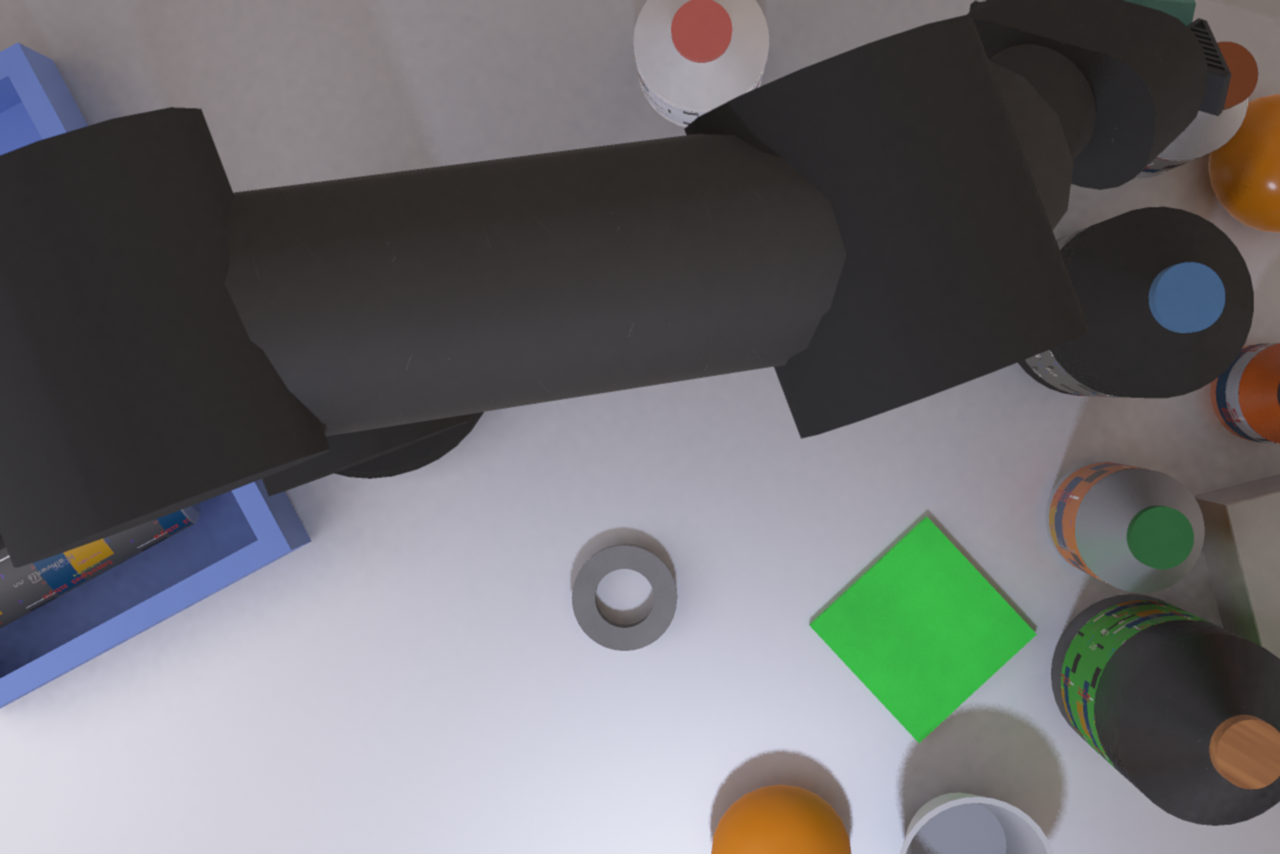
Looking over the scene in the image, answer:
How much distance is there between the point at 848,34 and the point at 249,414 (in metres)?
0.728

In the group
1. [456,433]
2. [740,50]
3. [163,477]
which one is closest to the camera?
[163,477]

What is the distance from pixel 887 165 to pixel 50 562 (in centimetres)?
68.8

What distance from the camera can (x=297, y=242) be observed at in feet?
2.644

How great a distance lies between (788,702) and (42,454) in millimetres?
737

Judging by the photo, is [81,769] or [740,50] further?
[81,769]

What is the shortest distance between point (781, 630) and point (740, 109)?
63.0 cm

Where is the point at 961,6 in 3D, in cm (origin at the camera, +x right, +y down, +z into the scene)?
(17.5, -22.9, 144.4)

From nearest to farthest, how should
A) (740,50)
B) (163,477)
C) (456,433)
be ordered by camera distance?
(163,477) → (740,50) → (456,433)

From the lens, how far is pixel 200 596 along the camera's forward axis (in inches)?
54.43

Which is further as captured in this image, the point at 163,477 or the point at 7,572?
the point at 7,572

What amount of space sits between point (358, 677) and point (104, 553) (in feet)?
0.515

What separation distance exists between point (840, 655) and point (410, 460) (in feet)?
0.841

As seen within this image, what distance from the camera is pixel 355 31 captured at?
1.451m

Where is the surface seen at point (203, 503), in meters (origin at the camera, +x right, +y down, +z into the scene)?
(-0.239, 0.042, 1.454)

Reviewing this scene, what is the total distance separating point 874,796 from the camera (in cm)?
145.2

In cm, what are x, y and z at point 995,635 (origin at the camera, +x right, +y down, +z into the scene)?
(19.3, 11.3, 144.1)

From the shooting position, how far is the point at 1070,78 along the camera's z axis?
97.9 centimetres

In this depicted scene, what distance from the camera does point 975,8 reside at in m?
1.029

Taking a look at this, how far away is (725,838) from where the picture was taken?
140.1cm

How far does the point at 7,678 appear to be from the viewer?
1385 mm

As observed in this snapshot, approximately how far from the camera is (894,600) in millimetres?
1442
